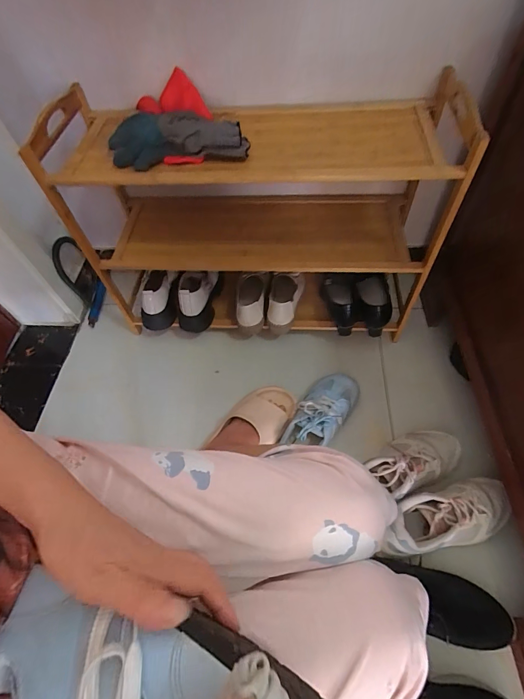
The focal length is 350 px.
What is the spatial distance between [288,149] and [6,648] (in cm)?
64.0

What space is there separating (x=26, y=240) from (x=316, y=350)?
0.686m

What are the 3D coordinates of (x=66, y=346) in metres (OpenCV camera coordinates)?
(-0.527, -0.009, 0.936)

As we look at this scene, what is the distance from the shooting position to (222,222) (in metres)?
0.784

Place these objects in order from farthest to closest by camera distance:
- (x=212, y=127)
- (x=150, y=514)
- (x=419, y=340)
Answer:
(x=419, y=340) → (x=212, y=127) → (x=150, y=514)

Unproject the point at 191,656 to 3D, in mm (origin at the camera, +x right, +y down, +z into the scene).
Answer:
(-38, 167, 190)

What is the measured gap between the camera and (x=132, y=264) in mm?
718

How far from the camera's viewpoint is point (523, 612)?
529 millimetres

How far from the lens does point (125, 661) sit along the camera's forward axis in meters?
0.190

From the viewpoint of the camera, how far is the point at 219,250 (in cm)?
74.9

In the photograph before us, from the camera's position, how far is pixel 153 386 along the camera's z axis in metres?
0.917

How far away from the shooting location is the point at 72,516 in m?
0.222

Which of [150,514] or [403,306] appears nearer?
[150,514]

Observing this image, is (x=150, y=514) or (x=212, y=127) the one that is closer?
(x=150, y=514)

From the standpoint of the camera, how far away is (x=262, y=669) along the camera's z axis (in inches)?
6.06

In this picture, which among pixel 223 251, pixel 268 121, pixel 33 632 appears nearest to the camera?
pixel 33 632

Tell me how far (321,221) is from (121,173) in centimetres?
40.7

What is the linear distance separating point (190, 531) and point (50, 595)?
0.103 metres

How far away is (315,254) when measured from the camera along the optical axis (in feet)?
2.310

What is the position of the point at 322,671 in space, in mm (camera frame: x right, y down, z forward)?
(43, 227, 245)

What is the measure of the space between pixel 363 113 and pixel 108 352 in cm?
77.6

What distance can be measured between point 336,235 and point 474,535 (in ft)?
1.977

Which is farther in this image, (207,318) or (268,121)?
(207,318)
